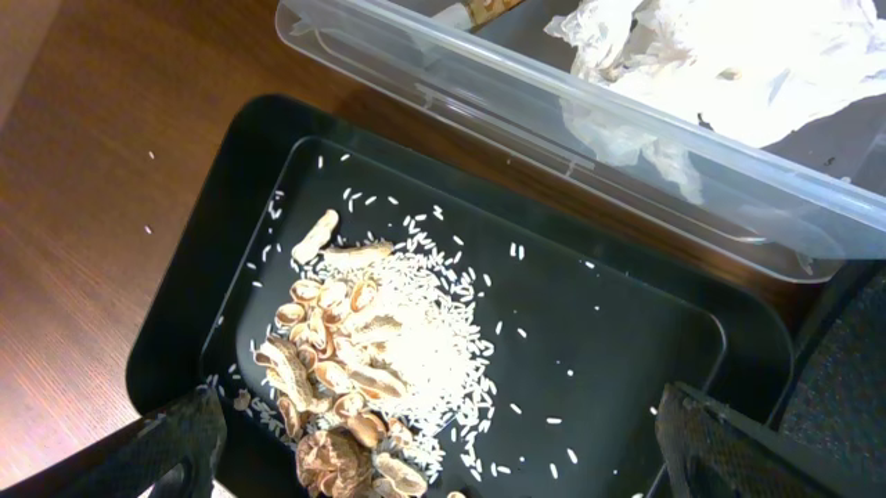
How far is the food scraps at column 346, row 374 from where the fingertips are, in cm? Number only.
15.6
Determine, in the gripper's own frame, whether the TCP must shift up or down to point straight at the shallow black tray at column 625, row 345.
down
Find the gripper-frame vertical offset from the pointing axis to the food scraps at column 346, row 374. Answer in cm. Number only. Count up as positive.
-9.2
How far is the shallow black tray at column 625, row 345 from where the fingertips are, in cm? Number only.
13.7
